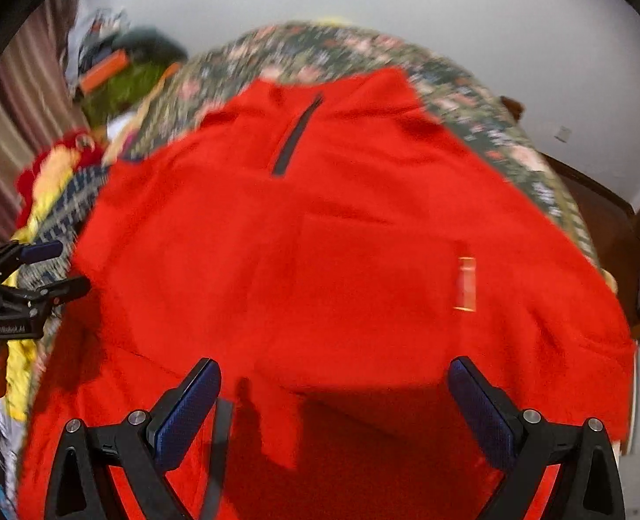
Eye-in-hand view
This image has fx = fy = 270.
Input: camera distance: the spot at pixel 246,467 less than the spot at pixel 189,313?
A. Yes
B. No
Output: A. Yes
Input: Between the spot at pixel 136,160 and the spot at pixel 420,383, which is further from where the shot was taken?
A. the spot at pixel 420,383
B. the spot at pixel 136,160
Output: B. the spot at pixel 136,160
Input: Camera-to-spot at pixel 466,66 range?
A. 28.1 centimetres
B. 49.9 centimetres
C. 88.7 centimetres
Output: C. 88.7 centimetres
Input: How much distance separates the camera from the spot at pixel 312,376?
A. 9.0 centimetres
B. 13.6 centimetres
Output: B. 13.6 centimetres
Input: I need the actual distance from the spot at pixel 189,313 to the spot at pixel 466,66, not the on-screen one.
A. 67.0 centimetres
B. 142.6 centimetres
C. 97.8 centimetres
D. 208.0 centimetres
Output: B. 142.6 centimetres
